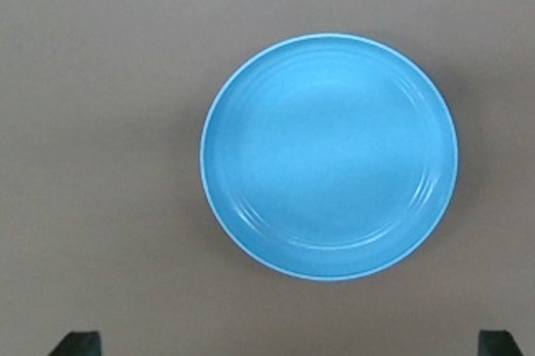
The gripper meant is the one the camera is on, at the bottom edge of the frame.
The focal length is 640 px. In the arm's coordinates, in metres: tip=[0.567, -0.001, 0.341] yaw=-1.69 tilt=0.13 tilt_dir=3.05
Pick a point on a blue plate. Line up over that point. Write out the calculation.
Blue plate: pixel (332, 150)
Spot straight below the gripper: (316, 87)
Offset right in the image ≈ 0.011 m
Offset up in the image ≈ -0.052 m
Image right, in the arm's axes = (cos(yaw), sin(yaw)) = (cos(-1.69), sin(-1.69)) = (-0.119, -0.993)
Image up, in the arm's axes = (-sin(yaw), cos(yaw)) = (0.993, -0.119)
Move = offset right × image right + offset up × image up = 0.011 × (-0.119, -0.993) + (-0.052) × (0.993, -0.119) = (-0.053, -0.005) m
Target = tip + move = (0.567, -0.001) + (-0.053, -0.005) = (0.514, -0.006) m
Distance to move = √((-0.053)² + (-0.005)²) = 0.053 m
Lined up already (within 0.02 m)? 0.053 ≥ 0.02, so no
